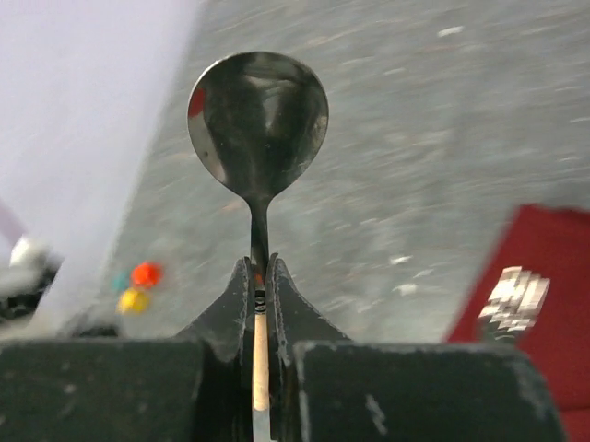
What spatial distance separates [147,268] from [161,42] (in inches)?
16.70

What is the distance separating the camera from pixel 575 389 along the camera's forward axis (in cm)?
22.9

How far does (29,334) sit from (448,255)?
0.980 ft

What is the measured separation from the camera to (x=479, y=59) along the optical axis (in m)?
0.329

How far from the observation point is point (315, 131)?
13.1cm

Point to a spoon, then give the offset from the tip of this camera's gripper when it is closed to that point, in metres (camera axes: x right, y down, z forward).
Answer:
[257, 119], offset (0.000, -0.050, -0.023)

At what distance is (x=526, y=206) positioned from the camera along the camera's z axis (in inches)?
10.20

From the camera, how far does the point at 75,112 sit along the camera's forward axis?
64.4cm

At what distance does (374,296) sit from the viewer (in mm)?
339

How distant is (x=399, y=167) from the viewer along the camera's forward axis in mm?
352

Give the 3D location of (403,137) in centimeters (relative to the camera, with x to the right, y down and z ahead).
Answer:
(9.5, -7.3, 35.7)

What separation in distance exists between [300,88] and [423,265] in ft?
0.751

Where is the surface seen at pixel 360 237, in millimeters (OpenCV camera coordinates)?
(58, 14, 361)

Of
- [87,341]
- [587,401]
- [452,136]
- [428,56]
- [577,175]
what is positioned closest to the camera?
[87,341]

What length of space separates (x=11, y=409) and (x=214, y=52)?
642 mm

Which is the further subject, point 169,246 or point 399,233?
point 169,246

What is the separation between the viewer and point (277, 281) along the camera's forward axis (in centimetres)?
11.6

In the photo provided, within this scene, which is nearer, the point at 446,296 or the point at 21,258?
the point at 21,258
